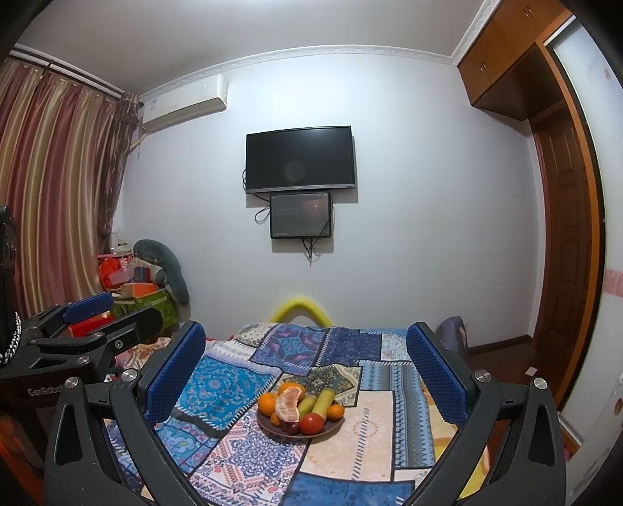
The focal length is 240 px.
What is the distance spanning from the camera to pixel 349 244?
1.56m

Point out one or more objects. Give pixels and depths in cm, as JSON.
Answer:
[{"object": "patchwork cloth", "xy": [253, 459], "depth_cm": 33.0}, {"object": "red tomato", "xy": [312, 422], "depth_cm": 39.3}]

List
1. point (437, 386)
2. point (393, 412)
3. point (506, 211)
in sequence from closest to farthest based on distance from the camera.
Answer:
point (437, 386)
point (393, 412)
point (506, 211)

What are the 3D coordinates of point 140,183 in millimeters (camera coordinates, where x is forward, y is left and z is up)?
(1735, 1470, 670)

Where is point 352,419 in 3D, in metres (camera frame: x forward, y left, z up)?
(0.448, -0.108, -0.362)

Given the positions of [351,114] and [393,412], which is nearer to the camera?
[393,412]

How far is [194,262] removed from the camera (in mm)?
1713

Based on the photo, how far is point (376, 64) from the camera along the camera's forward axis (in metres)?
1.38

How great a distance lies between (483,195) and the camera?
54.36 inches

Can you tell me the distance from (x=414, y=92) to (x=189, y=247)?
2.10 meters

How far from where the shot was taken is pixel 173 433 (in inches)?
13.98

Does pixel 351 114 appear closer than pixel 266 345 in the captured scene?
No

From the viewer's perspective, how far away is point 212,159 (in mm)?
1630

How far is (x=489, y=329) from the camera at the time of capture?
4.802ft

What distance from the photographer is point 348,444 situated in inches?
14.66

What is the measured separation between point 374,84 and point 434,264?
1.39 meters

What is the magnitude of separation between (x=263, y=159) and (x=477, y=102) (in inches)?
68.56

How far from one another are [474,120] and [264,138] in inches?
65.17
